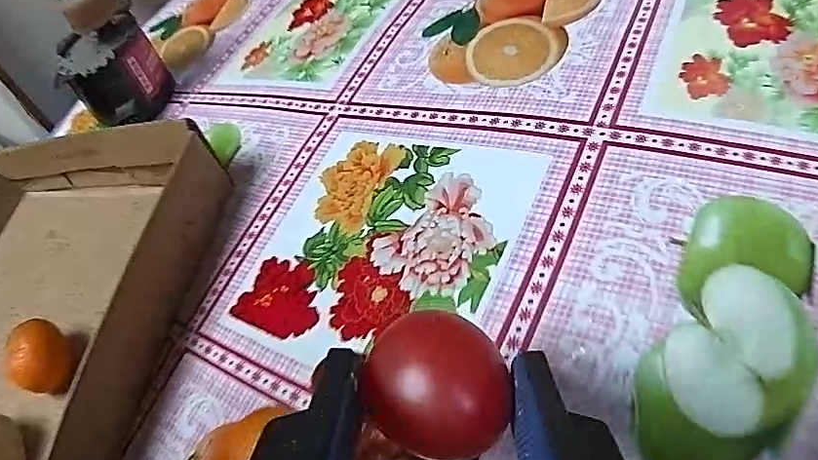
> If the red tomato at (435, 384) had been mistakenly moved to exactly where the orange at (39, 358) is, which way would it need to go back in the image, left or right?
right
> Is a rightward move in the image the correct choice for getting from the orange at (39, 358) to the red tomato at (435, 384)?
yes
